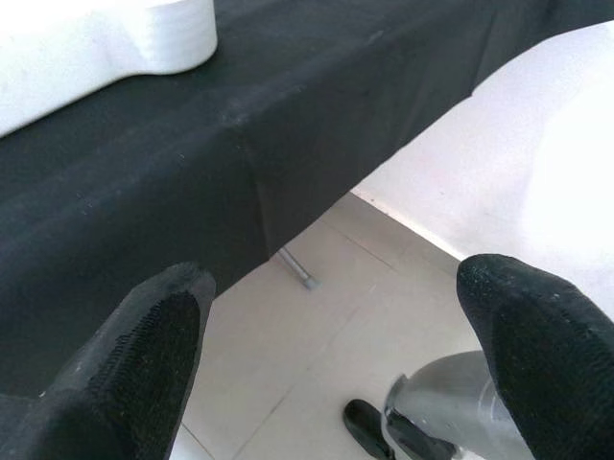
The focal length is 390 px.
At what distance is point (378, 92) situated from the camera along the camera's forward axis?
237 mm

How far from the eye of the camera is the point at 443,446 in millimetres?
395

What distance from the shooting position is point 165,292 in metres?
0.077

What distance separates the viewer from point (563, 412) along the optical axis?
64mm

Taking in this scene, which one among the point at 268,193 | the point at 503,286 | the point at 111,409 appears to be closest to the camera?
the point at 111,409

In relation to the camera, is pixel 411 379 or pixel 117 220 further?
pixel 411 379

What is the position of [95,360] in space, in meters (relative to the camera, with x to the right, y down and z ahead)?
(-0.034, 0.021, 0.061)

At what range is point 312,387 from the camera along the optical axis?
0.815 meters

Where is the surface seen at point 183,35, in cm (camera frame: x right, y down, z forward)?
(-5.9, -9.2, 18.2)

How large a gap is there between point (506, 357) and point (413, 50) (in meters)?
0.217

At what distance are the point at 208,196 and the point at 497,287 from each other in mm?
127

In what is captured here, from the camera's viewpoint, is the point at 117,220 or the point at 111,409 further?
the point at 117,220

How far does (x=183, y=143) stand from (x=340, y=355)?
76.5cm

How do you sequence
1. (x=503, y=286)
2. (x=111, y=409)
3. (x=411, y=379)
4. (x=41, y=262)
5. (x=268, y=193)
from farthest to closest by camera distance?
(x=411, y=379) > (x=268, y=193) > (x=41, y=262) > (x=503, y=286) > (x=111, y=409)

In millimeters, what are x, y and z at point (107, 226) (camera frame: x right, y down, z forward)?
(-73, -2, 141)

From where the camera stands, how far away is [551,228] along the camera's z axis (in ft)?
2.137

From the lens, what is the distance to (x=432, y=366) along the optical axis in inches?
14.96

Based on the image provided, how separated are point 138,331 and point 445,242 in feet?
2.799

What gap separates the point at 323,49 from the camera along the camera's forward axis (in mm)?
210

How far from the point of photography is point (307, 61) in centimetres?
20.1

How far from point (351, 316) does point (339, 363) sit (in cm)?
11.1

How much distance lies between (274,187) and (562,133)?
0.508 metres
